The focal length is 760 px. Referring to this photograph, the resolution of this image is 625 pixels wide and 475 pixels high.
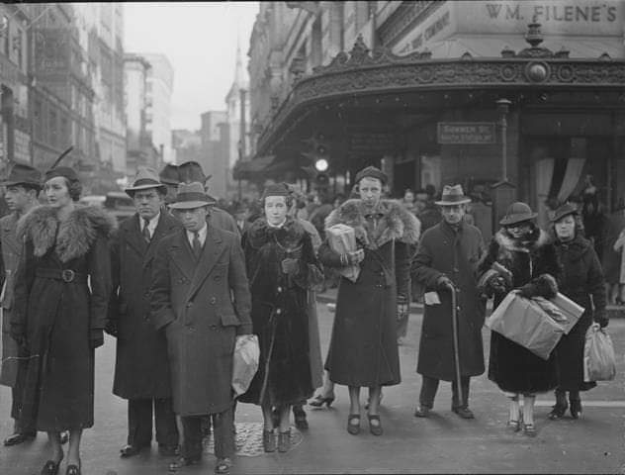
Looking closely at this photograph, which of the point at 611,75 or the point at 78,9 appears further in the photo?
the point at 78,9

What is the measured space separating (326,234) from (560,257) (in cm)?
206

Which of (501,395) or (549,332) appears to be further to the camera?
(501,395)

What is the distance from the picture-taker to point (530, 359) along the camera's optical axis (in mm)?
5816

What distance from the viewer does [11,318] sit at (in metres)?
5.01

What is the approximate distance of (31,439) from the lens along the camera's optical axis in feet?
18.9

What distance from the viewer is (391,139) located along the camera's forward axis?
19.7 meters

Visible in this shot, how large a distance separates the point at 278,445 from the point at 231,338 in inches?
37.7

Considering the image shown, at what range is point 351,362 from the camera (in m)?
5.96

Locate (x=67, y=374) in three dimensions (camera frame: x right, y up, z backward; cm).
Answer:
(-159, -89, -492)

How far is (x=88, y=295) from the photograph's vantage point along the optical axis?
16.5 ft

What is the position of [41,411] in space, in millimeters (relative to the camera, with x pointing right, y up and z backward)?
(-1756, -1123, -4898)

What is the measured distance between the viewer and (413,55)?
573 inches

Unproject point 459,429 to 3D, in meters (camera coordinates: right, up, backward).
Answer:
(1.16, -1.52, -6.00)

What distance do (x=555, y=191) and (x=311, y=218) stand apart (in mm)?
5596

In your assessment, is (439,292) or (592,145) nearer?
(439,292)

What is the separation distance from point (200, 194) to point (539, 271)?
269cm

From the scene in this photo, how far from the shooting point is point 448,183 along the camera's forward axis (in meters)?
16.0

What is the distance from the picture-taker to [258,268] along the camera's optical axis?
5602 millimetres

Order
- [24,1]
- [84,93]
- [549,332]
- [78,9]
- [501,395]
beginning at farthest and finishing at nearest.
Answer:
[84,93] → [78,9] → [501,395] → [549,332] → [24,1]

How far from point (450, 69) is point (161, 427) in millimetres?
10560

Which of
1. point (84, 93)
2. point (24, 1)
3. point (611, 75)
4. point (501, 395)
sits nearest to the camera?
point (24, 1)

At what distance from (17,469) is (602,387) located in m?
5.45
